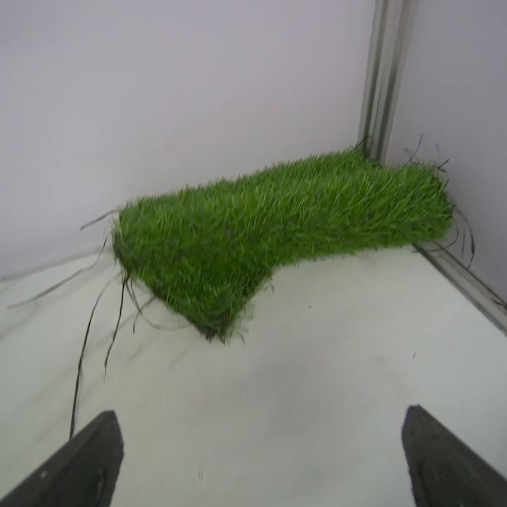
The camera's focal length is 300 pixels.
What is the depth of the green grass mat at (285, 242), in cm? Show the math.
Actual size ≈ 30.6 cm
Edges: (138, 280), (451, 201)
Size in pixels = √((451 − 138)² + (280 − 201)²) = 323 px
Depth = focal length × actual size ÷ size in pixels = 300 × 30.6 ÷ 323 = 28.4 cm
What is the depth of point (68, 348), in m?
0.27
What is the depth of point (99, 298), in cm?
30.9
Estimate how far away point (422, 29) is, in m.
0.31
